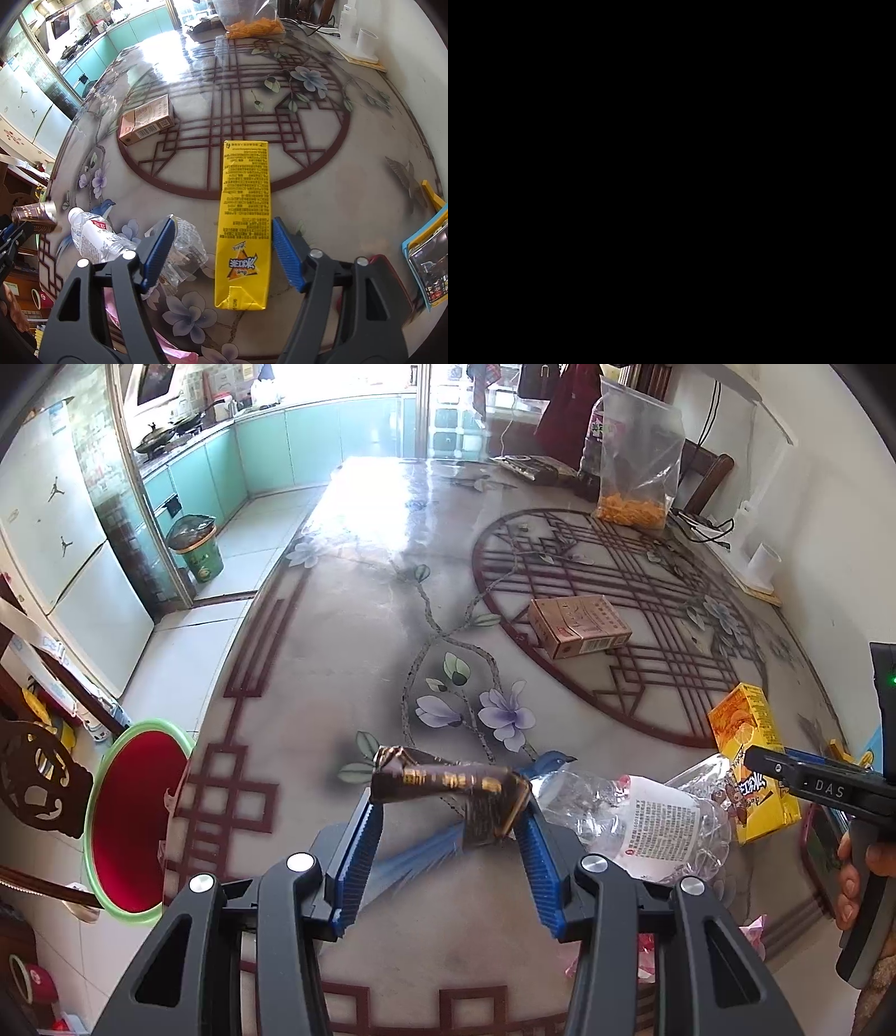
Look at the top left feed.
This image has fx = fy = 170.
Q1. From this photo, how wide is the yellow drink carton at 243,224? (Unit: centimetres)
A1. 3.7

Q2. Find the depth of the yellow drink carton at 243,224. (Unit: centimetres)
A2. 11.3

